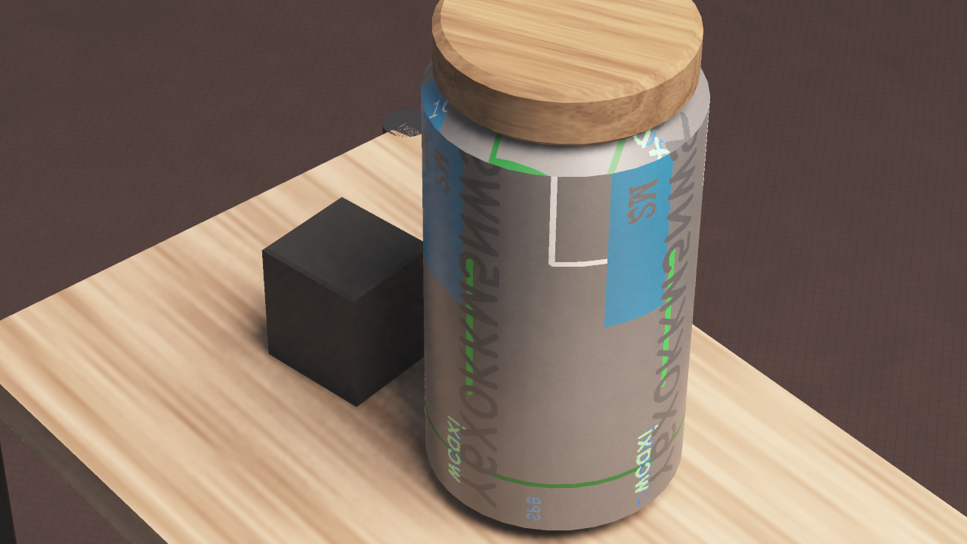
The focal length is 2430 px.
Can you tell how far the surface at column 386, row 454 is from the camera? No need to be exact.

Roughly 0.63m from the viewpoint.

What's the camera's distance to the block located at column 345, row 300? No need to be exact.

Around 0.62m.

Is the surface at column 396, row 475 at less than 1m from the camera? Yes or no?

yes

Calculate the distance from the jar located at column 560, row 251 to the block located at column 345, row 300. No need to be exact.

About 0.09m.

